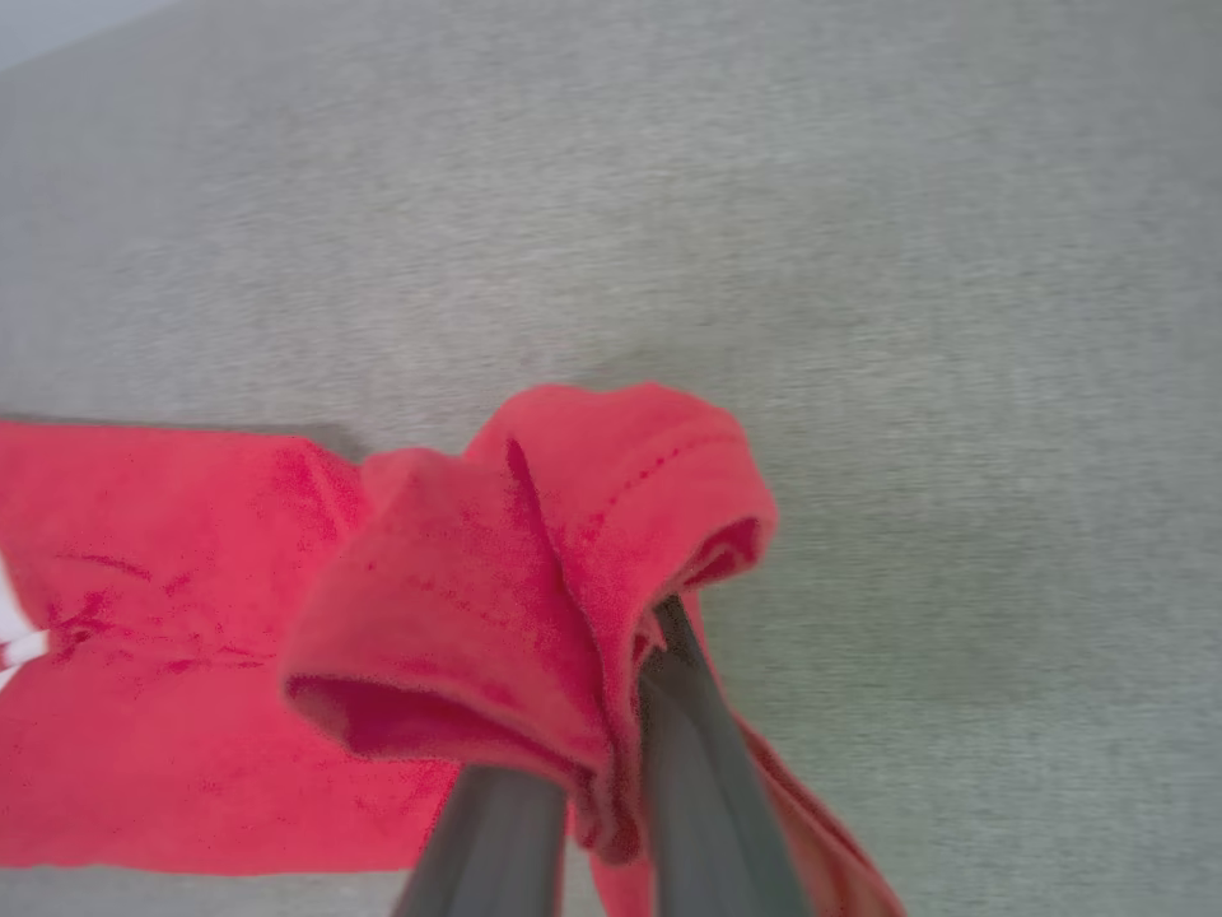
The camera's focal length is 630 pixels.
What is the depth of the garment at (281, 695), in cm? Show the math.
Real size ≈ 12.6 cm
Edges: (281, 437), (281, 870)
Apparent size = 870 - 437 = 433 px
Distance from the camera = focal length · real size / apparent size = 630 · 12.6 / 433 = 18.3 cm
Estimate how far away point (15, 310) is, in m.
0.244
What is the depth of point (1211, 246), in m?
0.163
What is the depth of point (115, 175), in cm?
24.9
